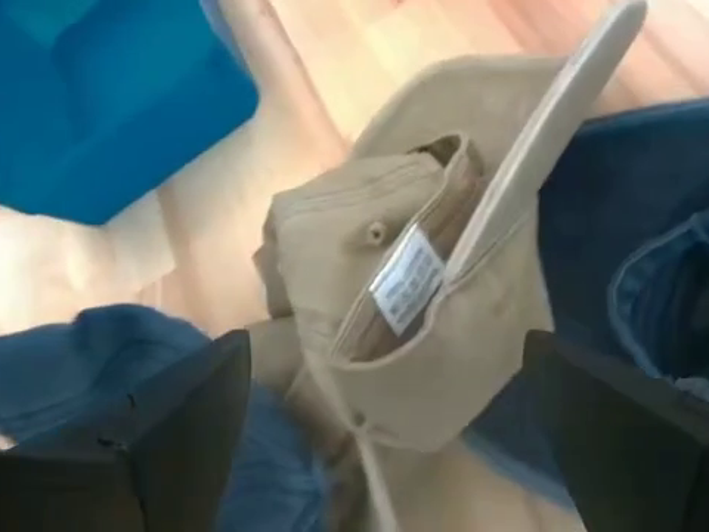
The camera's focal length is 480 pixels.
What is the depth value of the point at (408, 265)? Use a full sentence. The depth of the point at (408, 265) is 14.0 cm.
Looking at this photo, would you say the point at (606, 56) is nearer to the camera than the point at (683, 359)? yes
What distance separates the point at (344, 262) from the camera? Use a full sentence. In this image, the depth of the point at (344, 262) is roughly 17.2 cm.
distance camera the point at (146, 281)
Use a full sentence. Looking through the camera, the point at (146, 281) is about 32.5 cm away.
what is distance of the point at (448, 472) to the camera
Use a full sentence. Seen from the camera, the point at (448, 472) lies at a depth of 22.3 cm.
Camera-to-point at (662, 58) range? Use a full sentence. Seen from the camera, the point at (662, 58) lies at a depth of 24.2 cm.
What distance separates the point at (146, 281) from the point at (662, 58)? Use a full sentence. The point at (146, 281) and the point at (662, 58) sit about 33.0 cm from each other.
